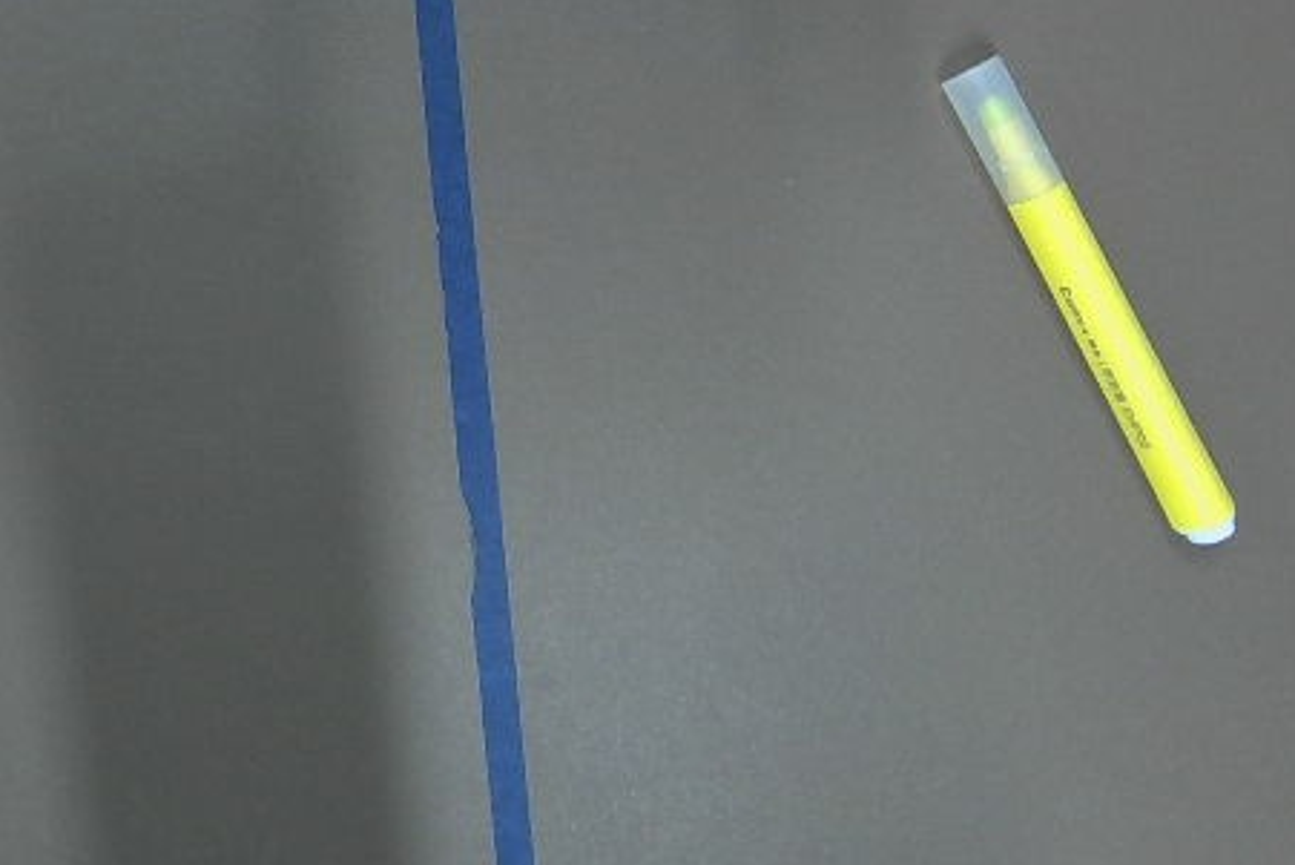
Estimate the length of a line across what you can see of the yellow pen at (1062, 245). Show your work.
Real size ≈ 13.5 cm
Edges: (971, 70), (1217, 541)
Size in pixels = sqrt((1217 - 971)^2 + (541 - 70)^2) = 531 px
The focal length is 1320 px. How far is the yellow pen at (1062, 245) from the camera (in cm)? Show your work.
Depth = focal length * real size / size in pixels = 1320 * 13.5 / 531 = 33.6 cm
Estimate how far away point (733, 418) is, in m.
0.350
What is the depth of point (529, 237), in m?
0.350
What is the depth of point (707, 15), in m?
0.345
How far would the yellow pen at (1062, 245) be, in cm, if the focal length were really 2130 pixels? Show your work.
Depth = focal length * real size / size in pixels = 2130 * 13.5 / 531 = 54.2 cm
